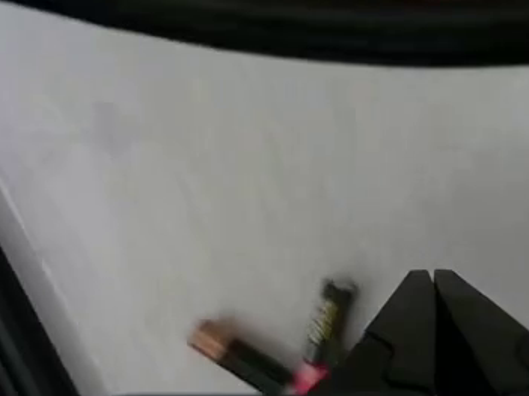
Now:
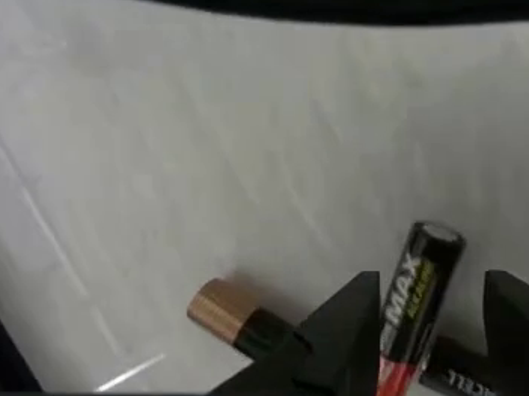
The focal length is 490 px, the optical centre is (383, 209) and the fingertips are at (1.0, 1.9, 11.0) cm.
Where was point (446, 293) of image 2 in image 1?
[348, 323]
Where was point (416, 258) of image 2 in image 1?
[327, 301]
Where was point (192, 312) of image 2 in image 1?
[191, 341]
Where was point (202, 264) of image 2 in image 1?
[194, 312]
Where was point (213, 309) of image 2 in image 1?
[206, 339]
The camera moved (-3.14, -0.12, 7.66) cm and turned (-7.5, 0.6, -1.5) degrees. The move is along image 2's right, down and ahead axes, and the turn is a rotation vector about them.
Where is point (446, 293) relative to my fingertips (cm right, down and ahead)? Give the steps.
In image 1: (348, 323)
Lens distortion: small
With the camera's turn undone = (348, 323) rotated by (7.5, -0.6, 1.5) degrees = (342, 256)
Shift in x = 342 − 446 = -104 px
Pixels from centre = 342 − 383 = -41 px
Depth = (focal length × move right − pixels from centre × move ahead) ÷ shift = (490 × (-3.14) − (-41) × 7.66) ÷ (-104) = (-1538.6 − (-314.06)) ÷ (-104) = -1224.54 ÷ (-104) = 11.8 cm
Right of the camera = (x − centre x) × depth ÷ focal length = (446 − 383) × 11.8 ÷ 490 = 1.5 cm
Down from the camera = (y − centre y) × depth ÷ focal length = (293 − 209) × 11.8 ÷ 490 = 2.0 cm
Offset = (right, down, depth) − fingertips = (1.5, 2.0, 11.8) − (1.0, 1.9, 11.0) = (0.5, 0.1, 0.8) cm
Would the fingertips close on that exact spot? maybe
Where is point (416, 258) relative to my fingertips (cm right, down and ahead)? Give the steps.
In image 1: (327, 301)
Lens distortion: small
With the camera's turn undone = (327, 301) rotated by (7.5, -0.6, 1.5) degrees = (321, 234)
Shift in x = 321 − 416 = -95 px
Pixels from centre = 321 − 383 = -62 px
Depth = (focal length × move right − pixels from centre × move ahead) ÷ shift = (490 × (-3.14) − (-62) × 7.66) ÷ (-95) = (-1538.6 − (-474.92)) ÷ (-95) = -1063.68 ÷ (-95) = 11.2 cm
Right of the camera = (x − centre x) × depth ÷ focal length = (416 − 383) × 11.2 ÷ 490 = 0.8 cm
Down from the camera = (y − centre y) × depth ÷ focal length = (258 − 209) × 11.2 ÷ 490 = 1.1 cm
Offset = (right, down, depth) − fingertips = (0.8, 1.1, 11.2) − (1.0, 1.9, 11.0) = (-0.2, -0.8, 0.2) cm
Would the fingertips close on that exact spot? yes
